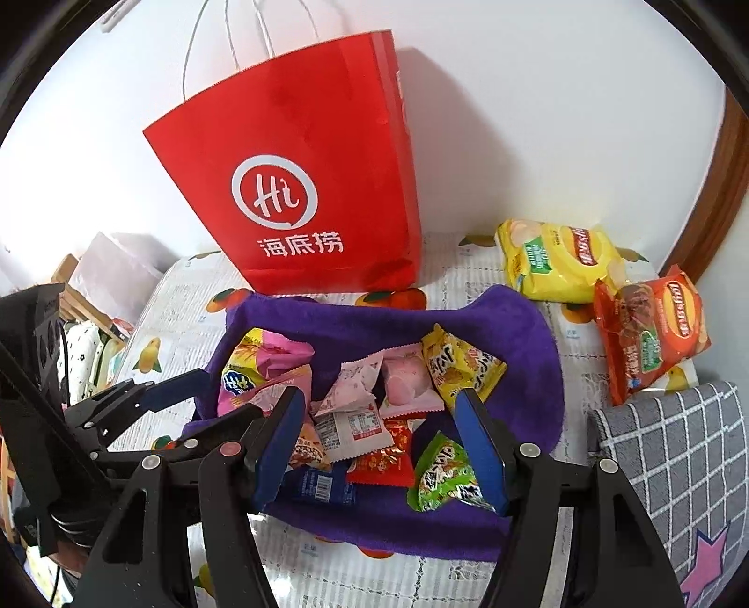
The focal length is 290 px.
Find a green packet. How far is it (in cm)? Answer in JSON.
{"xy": [440, 473], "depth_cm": 17.8}
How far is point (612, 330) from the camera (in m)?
0.218
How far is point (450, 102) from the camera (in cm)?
23.3
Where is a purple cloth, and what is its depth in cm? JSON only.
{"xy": [525, 328], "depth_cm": 23.8}
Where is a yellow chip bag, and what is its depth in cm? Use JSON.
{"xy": [557, 262], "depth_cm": 26.5}
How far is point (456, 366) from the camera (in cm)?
21.9
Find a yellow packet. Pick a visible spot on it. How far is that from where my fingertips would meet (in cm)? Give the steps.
Where the fingertips would meet: pixel (382, 397), depth ≈ 12.9 cm
Yellow packet: pixel (464, 365), depth ≈ 22.0 cm
Ahead = object depth - fingertip depth = 22.0 - 12.9 = 9.1 cm
Right of the fingertips ≈ 6.5 cm
Down from the fingertips ≈ 0.1 cm
Total distance = √(ahead² + right² + down²) = √(9.1² + 6.5² + 0.1²) = 11.2 cm
